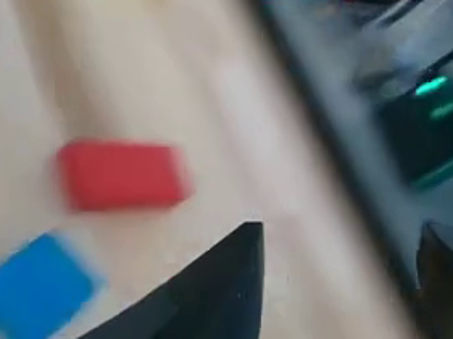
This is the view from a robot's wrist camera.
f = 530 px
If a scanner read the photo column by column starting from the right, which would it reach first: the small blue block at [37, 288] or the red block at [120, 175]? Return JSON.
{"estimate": "the red block"}
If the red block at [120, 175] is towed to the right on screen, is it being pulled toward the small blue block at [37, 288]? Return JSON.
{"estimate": "no"}
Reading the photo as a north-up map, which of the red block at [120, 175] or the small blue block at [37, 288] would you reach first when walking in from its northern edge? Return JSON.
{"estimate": "the red block"}
